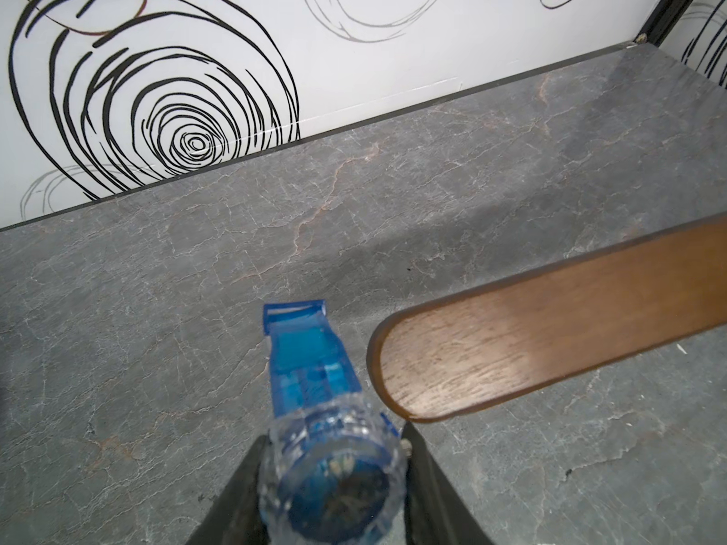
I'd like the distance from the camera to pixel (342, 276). 32 cm
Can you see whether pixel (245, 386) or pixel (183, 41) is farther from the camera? pixel (183, 41)
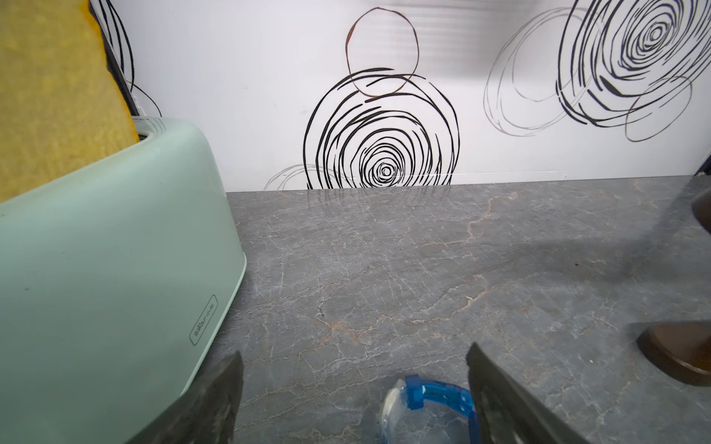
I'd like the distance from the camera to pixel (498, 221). 40 cm
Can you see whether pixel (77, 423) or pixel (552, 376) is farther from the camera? pixel (552, 376)
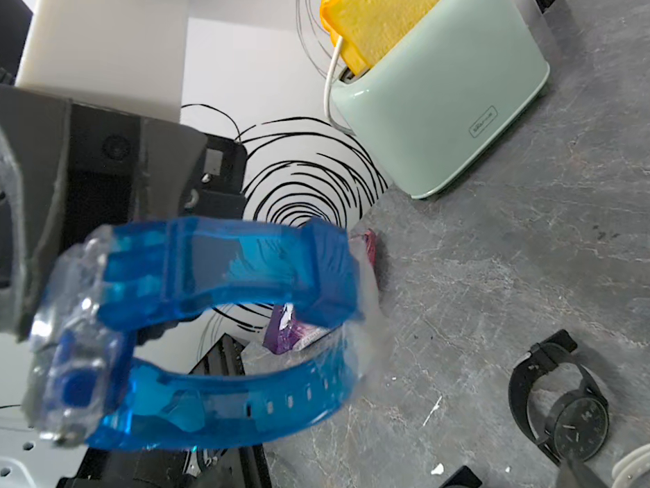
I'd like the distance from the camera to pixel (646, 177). 35 cm
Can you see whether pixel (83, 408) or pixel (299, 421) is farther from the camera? pixel (299, 421)
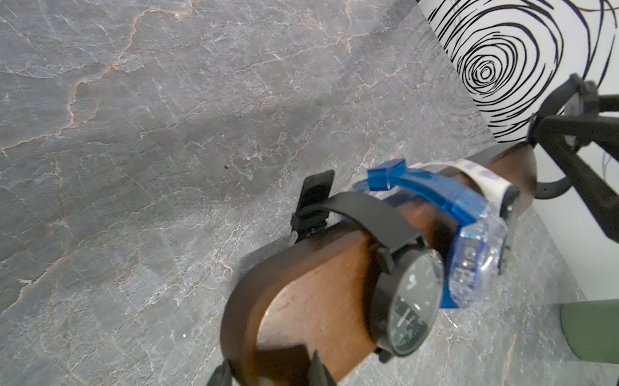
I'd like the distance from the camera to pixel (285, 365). 9 cm
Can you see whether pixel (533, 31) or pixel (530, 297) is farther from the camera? pixel (533, 31)
